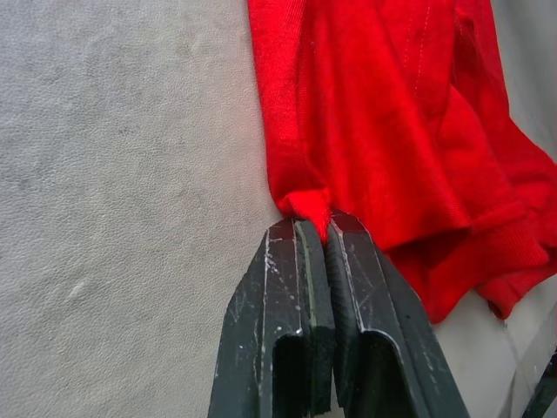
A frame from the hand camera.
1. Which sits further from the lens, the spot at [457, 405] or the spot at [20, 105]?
The spot at [20, 105]
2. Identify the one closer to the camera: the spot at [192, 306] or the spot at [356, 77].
The spot at [192, 306]
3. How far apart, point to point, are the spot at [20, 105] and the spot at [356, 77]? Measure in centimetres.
9.6 cm
